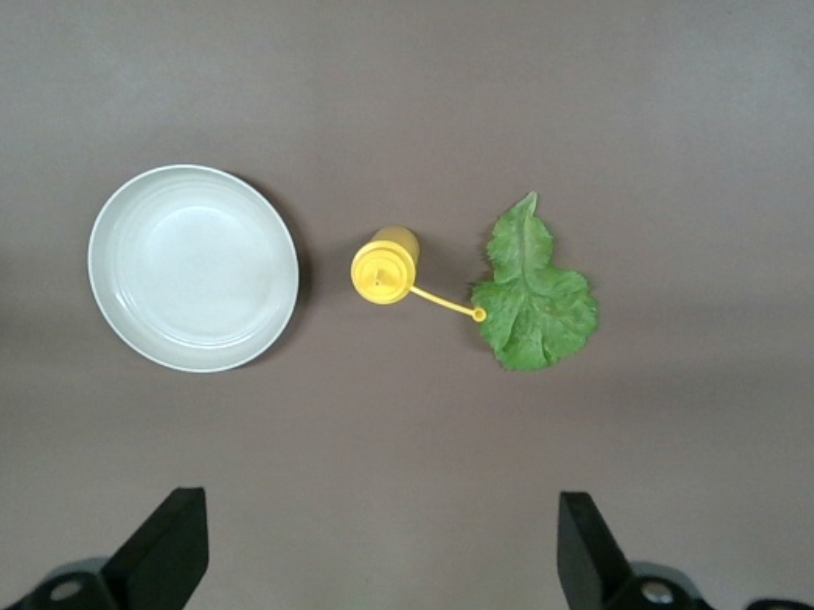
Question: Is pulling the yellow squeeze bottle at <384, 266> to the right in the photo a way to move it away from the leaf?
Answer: no

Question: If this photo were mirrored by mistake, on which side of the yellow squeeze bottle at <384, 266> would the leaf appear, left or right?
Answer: left

